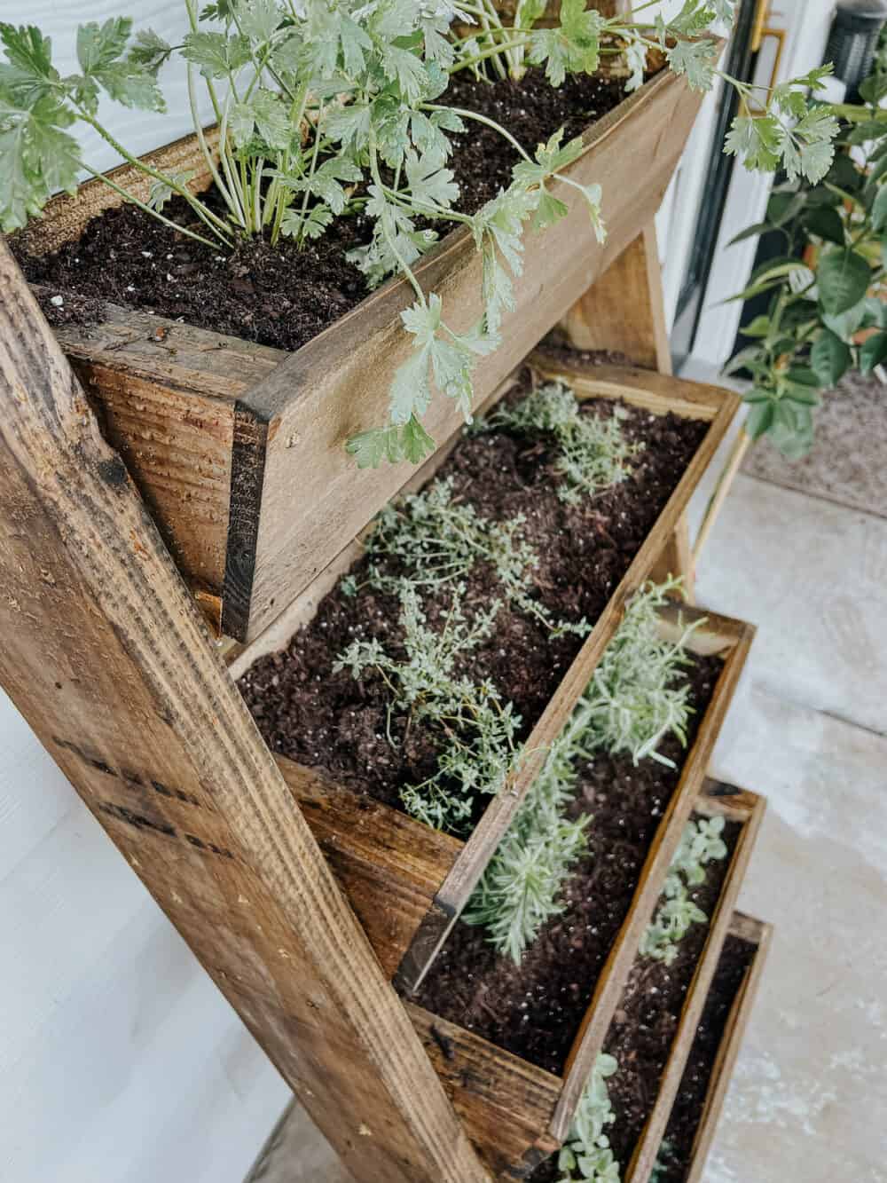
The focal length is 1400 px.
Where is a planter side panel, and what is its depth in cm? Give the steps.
Pixel: (379, 349)
Edges: (237, 624), (691, 93)
Span in pixels = sqrt((691 - 237)**2 + (624 - 93)**2) = 699 px
Physical span ~ 61.9 cm
Distance from the camera = focal length * physical span / span in pixels = 1400 * 61.9 / 699 = 124.0 cm
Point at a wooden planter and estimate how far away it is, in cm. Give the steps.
Pixel: (305, 404)
Edges: (145, 493), (698, 106)
Span in pixels = sqrt((698 - 145)**2 + (493 - 106)**2) = 675 px
Physical span ~ 56.2 cm
Distance from the camera = focal length * physical span / span in pixels = 1400 * 56.2 / 675 = 116.6 cm
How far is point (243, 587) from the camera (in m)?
1.162
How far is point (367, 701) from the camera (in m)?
1.718
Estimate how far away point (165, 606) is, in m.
1.149
